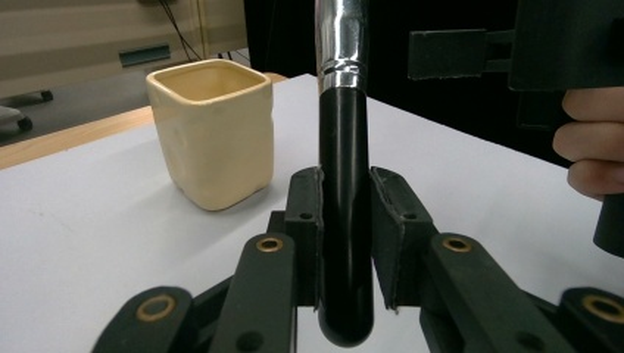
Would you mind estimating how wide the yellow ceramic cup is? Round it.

4 inches

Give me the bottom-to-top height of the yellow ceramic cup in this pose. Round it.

4 inches

